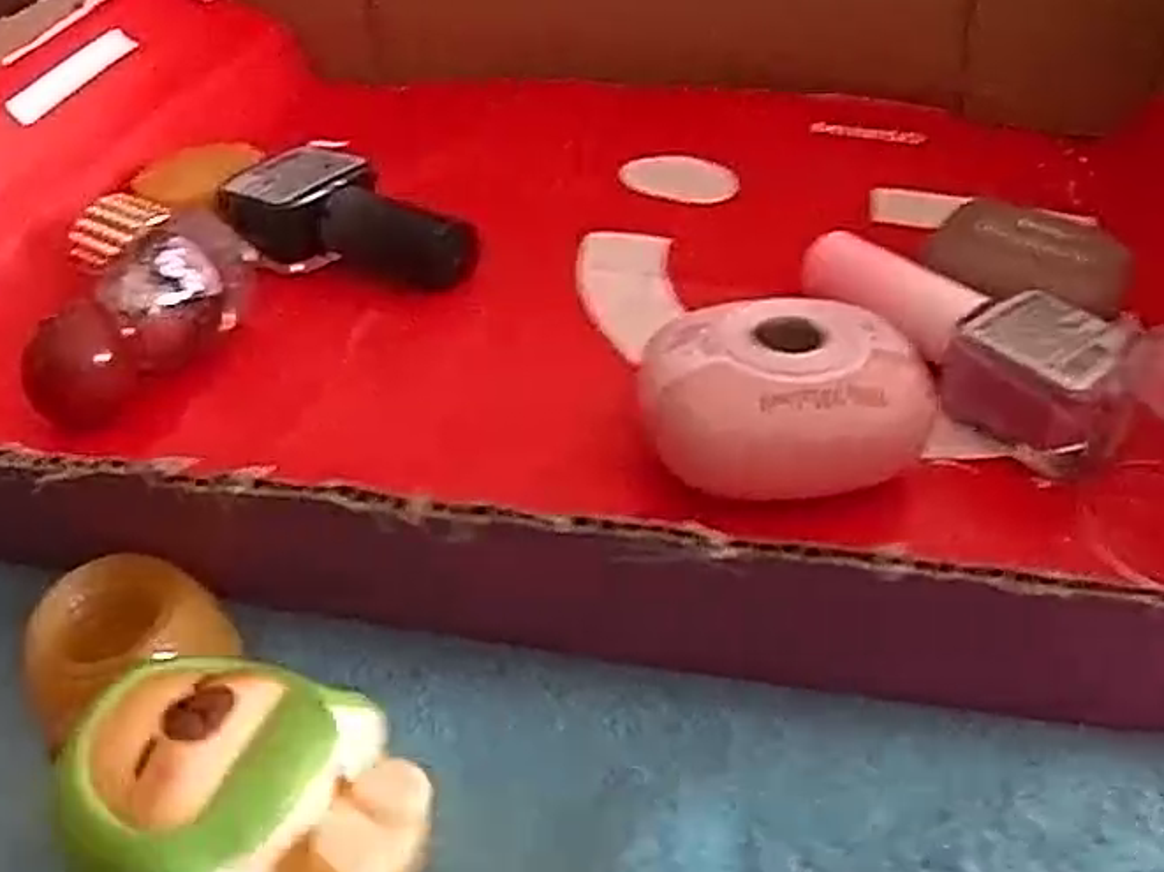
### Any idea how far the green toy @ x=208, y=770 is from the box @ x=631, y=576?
approx. 5.8 centimetres

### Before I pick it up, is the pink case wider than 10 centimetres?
nope

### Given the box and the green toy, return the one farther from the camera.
the box

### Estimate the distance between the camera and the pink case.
approx. 17.5 centimetres

